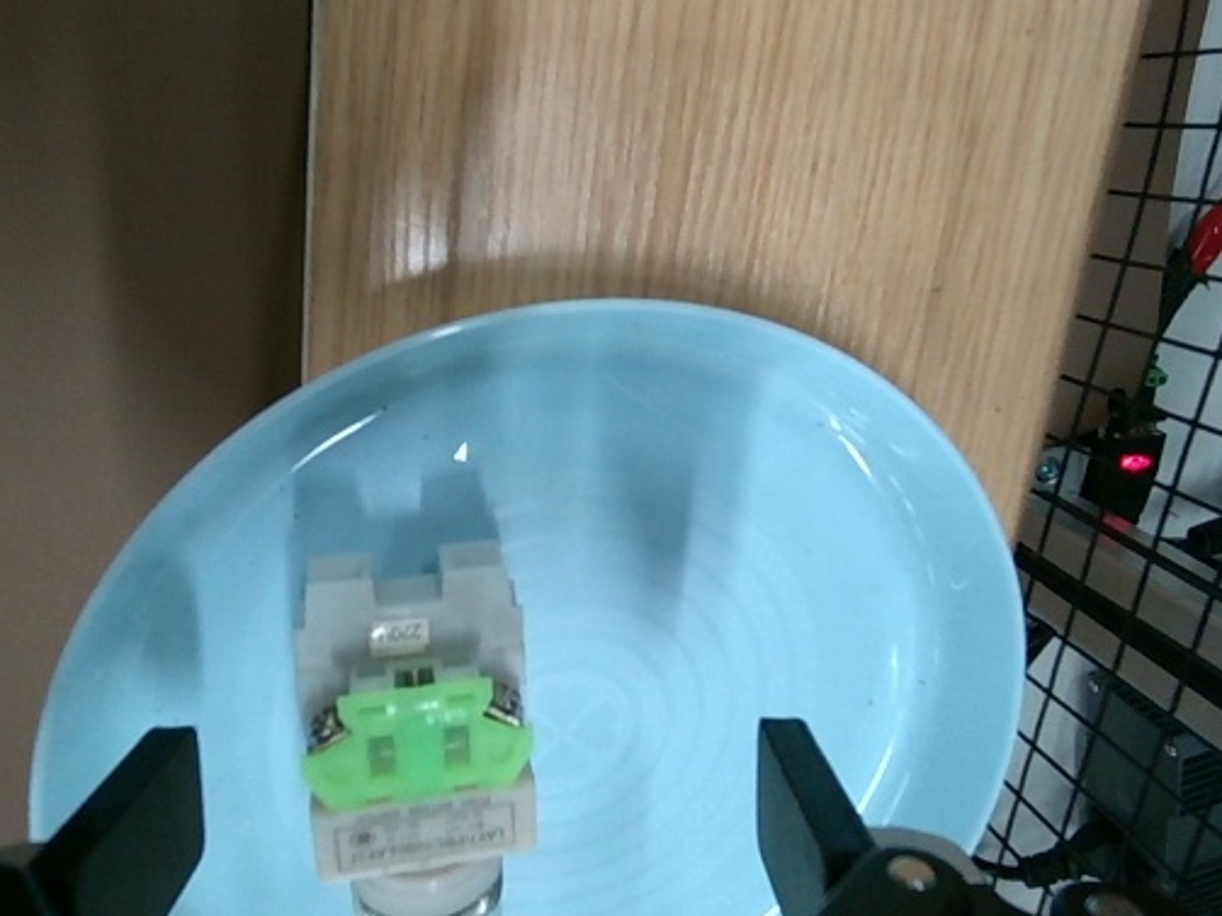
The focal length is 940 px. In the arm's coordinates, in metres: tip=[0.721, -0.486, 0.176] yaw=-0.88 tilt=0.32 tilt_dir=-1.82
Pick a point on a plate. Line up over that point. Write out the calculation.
Plate: at (744, 535)
Spot straight below the gripper: (485, 743)
Gap right in the picture ≈ 0.055 m
Gap up in the picture ≈ 0.022 m
Picture right, in the arm's axes = (cos(yaw), sin(yaw)) = (cos(-0.88), sin(-0.88)) = (0.637, -0.771)
Picture up, in the arm's axes = (-sin(yaw), cos(yaw)) = (0.771, 0.637)
Move = gap right × picture right + gap up × picture up = 0.055 × (0.637, -0.771) + 0.022 × (0.771, 0.637) = (0.052, -0.028) m
Goal = tip + move = (0.721, -0.486) + (0.052, -0.028) = (0.773, -0.514) m
Length of the move = √(0.052² + (-0.028)²) = 0.059 m
Lined up to begin with (within 0.02 m)? 0.059 ≥ 0.02, so no
